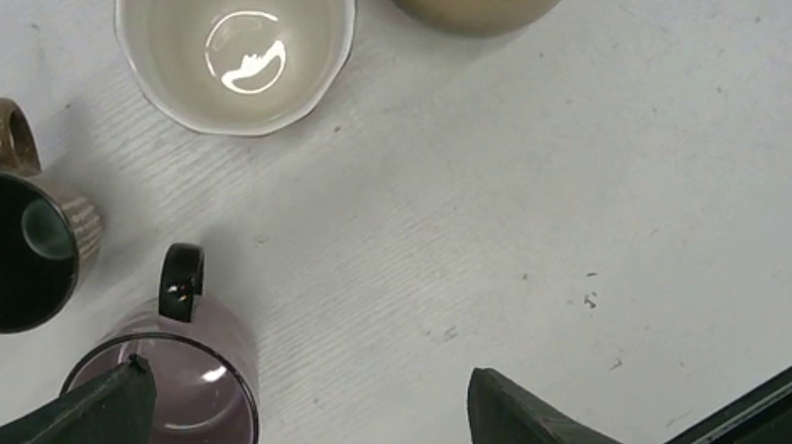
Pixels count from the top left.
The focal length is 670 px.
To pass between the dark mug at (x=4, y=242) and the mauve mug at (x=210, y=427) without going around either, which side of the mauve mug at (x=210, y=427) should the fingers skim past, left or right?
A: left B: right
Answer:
A
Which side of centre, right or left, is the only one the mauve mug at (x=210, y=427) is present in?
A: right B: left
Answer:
B
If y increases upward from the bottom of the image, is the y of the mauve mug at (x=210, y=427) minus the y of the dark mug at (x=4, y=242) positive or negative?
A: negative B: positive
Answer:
A
